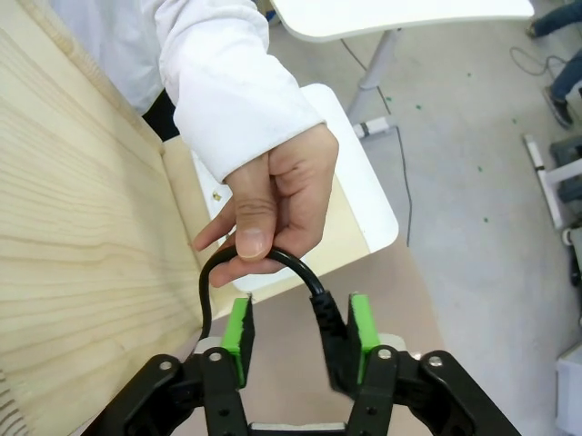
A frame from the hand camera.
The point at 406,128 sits 1401 millimeters from the camera.
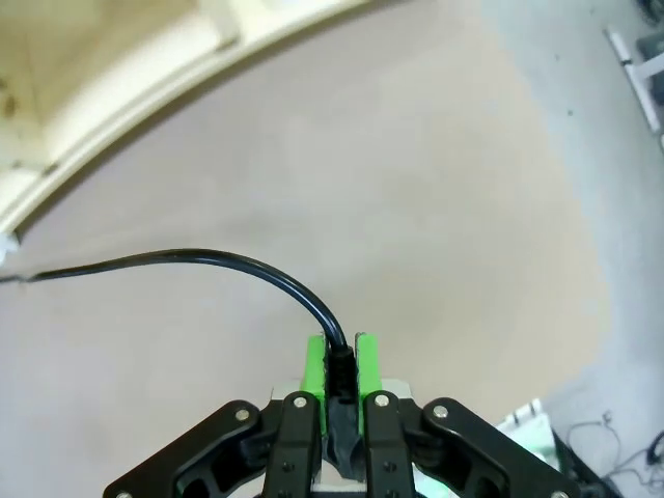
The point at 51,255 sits 330 millimeters from the camera.
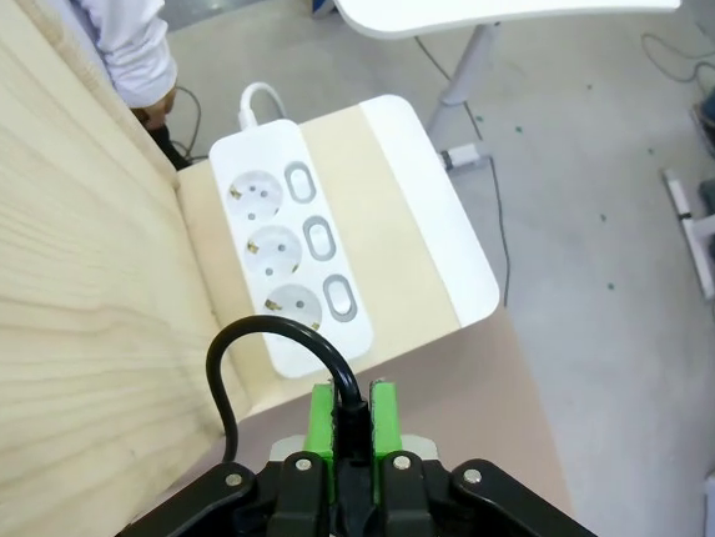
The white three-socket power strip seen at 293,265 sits 293 millimeters from the camera.
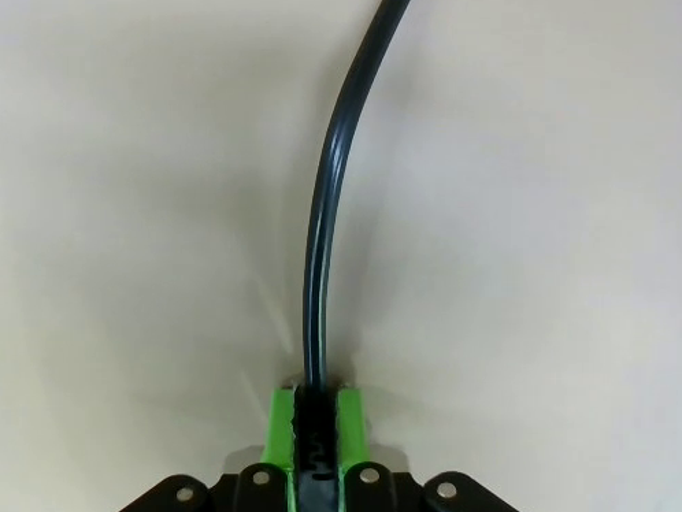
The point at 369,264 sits 143 millimeters from the camera.
